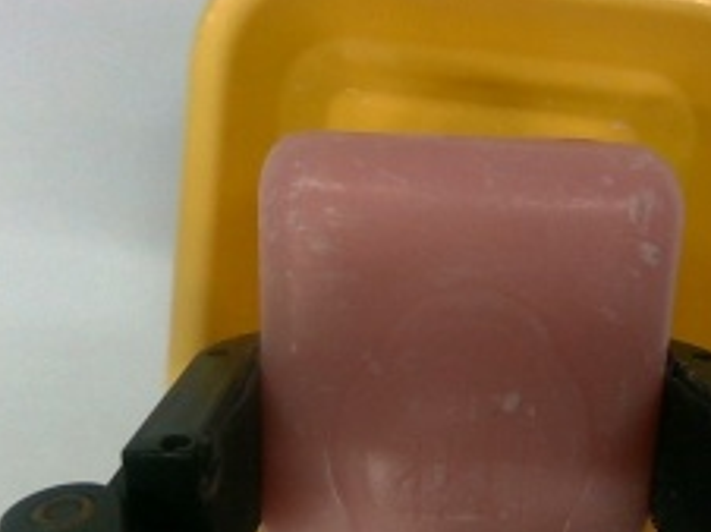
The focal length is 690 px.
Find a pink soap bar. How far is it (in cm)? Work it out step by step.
Location: (470, 435)
Endpoints: (265, 415), (655, 415)
Apparent size = 655 − 265 = 390 px
Real size ≈ 4.6 cm
Depth = focal length × real size / apparent size = 690 × 4.6 / 390 = 8.1 cm
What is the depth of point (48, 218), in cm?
14.4
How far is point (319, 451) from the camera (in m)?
0.08
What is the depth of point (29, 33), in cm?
13.7
